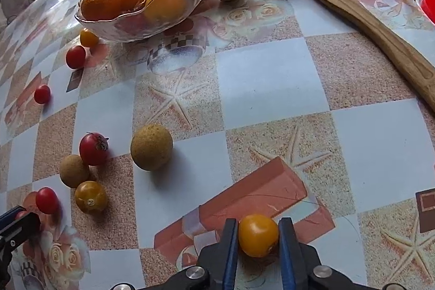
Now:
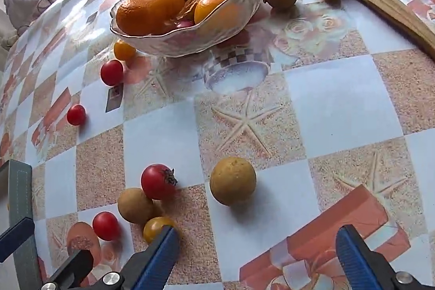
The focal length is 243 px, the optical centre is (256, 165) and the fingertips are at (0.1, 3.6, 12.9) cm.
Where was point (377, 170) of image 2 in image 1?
[297, 143]
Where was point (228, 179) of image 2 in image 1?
[142, 142]
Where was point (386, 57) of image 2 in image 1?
[320, 40]
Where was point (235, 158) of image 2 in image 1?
[154, 125]
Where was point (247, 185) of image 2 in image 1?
[160, 149]
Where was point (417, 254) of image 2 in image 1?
[344, 236]
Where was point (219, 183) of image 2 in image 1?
[134, 145]
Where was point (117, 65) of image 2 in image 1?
[81, 51]
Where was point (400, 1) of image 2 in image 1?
out of view
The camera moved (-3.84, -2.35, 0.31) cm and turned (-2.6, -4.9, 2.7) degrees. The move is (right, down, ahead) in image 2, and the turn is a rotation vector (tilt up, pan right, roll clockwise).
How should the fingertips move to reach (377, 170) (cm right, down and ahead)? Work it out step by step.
In image 1: (297, 143)
Lens distortion: too large to triangulate
Depth by eye ≈ 13.4 cm
Right of the camera ≈ 7.3 cm
Down from the camera ≈ 0.3 cm
From the fingertips = (right, down, depth) - fingertips = (7.3, 0.3, 13.4) - (0.1, 3.6, 12.9) = (7.2, -3.3, 0.5) cm
If I closed now, would that point be between the fingertips? no
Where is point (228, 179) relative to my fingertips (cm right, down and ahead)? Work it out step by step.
In image 1: (142, 142)
Lens distortion: too large to triangulate
Depth by eye ≈ 12.6 cm
Right of the camera = (x - centre x) * depth / focal length = (228 - 256) * 12.6 / 243 = -1.5 cm
Down from the camera = (y - centre y) * depth / focal length = (179 - 165) * 12.6 / 243 = 0.7 cm
From the fingertips = (right, down, depth) - fingertips = (-1.5, 0.7, 12.6) - (0.1, 3.6, 12.9) = (-1.6, -2.9, -0.3) cm
If I closed now, would that point be between the fingertips? no
